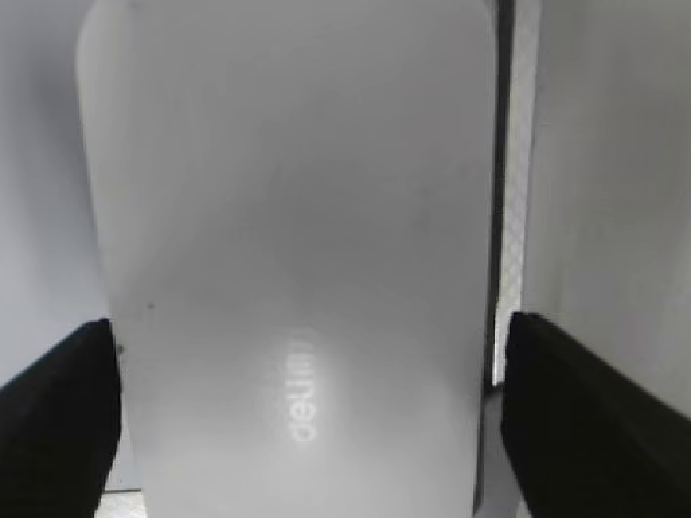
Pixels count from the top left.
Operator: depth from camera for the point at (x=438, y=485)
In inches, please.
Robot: 5.1 inches
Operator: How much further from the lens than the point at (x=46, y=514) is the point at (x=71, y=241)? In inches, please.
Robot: 2.0 inches
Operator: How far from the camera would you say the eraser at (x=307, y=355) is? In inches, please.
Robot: 4.5 inches
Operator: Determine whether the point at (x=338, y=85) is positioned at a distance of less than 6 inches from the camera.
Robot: yes
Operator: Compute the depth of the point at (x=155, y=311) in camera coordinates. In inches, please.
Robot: 4.3 inches
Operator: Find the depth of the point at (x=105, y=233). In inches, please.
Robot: 4.1 inches
